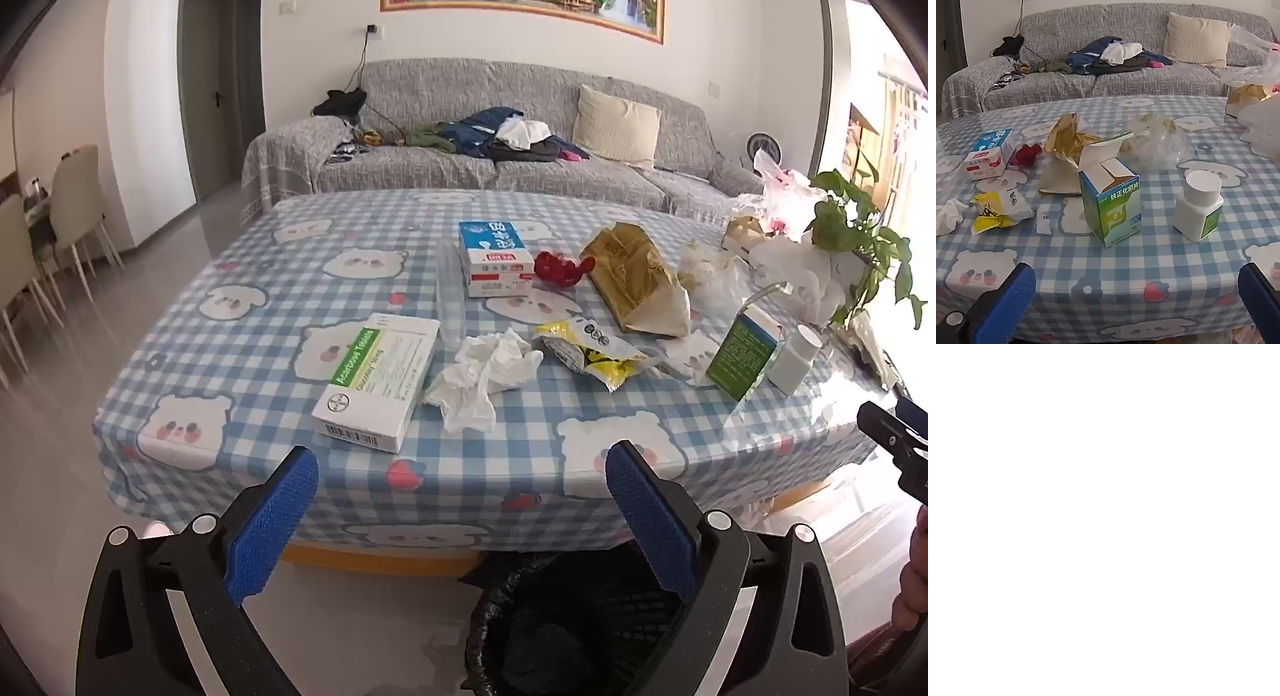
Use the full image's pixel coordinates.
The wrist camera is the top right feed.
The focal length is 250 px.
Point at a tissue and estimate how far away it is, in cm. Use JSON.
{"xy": [939, 220], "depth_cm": 25.3}
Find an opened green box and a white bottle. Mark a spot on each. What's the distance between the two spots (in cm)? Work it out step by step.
Opened green box: pixel (1111, 200), depth ~ 22.7 cm
White bottle: pixel (1197, 204), depth ~ 24.1 cm
Difference across the image ~ 8.3 cm
Depth difference = 24.1 - 22.7 = 1.4 cm
Total distance = sqrt(difference across the image**2 + depth difference**2) = sqrt(8.3**2 + 1.4**2) = 8.4 cm
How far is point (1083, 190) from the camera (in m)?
0.24
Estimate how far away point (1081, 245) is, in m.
0.27
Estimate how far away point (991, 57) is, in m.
1.34
